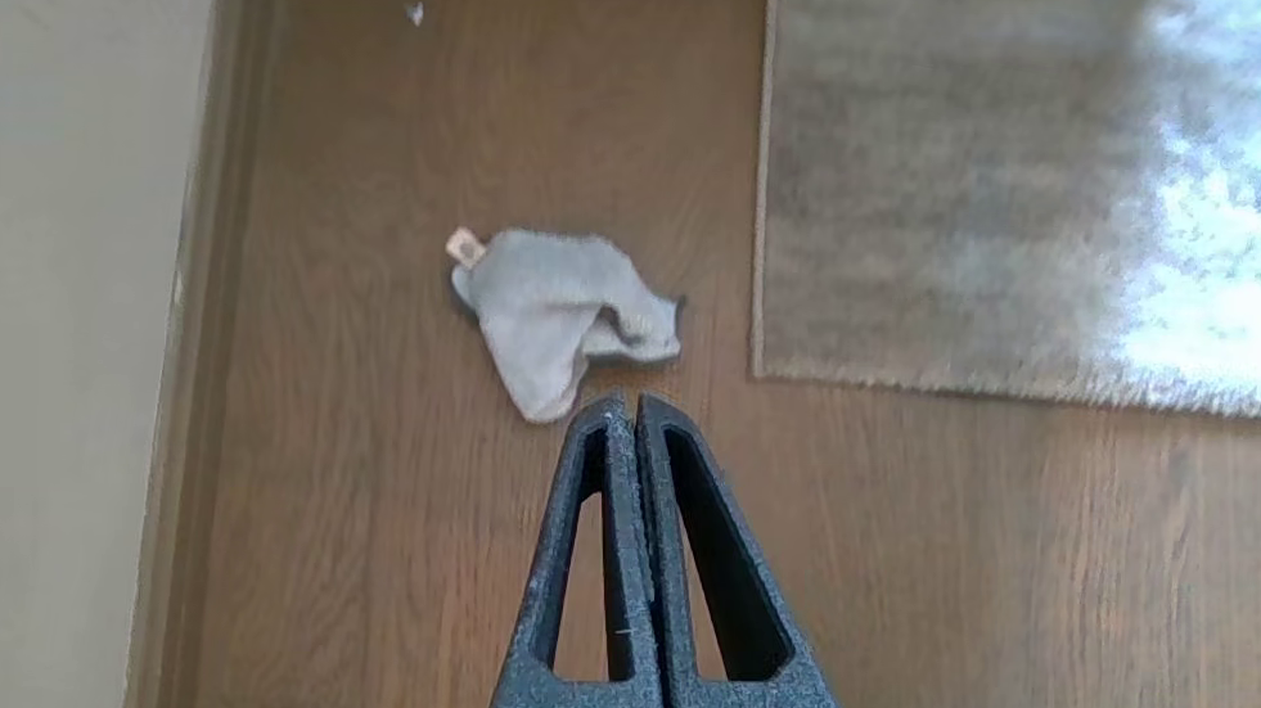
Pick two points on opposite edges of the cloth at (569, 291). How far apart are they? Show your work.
Actual size ≈ 12.0 cm
Opposite edges: (484, 337), (630, 260)
Size in pixels = √((630 − 484)² + (337 − 260)²) = 165 px
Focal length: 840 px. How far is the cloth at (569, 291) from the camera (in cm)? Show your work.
Distance from the camera = focal length × actual size / size in pixels = 840 × 12.0 / 165 = 61.1 cm
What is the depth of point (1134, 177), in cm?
66.6
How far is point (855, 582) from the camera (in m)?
0.64
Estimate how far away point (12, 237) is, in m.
0.40
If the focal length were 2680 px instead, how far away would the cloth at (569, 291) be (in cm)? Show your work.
Distance from the camera = focal length × actual size / size in pixels = 2680 × 12.0 / 165 = 194.9 cm
